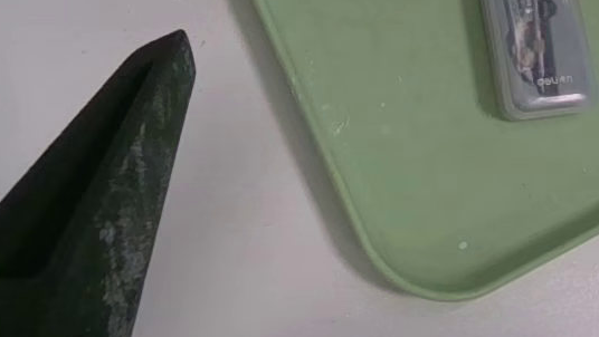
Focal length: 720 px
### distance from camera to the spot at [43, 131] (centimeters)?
24.9 cm

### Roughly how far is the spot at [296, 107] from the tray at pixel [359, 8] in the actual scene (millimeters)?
43 mm

